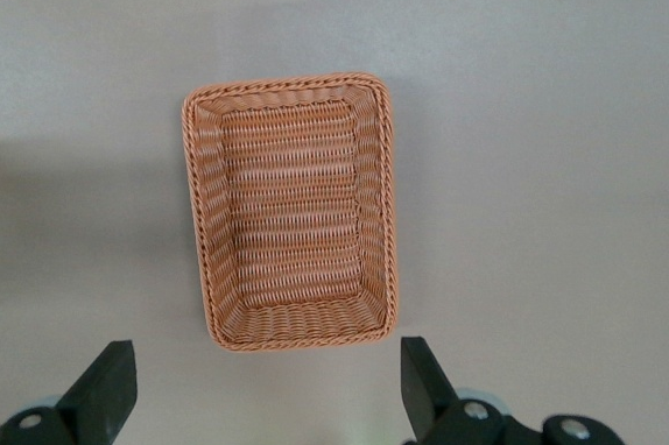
you're the gripper. is the basket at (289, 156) less than 99 cm from your fingertips?
Yes

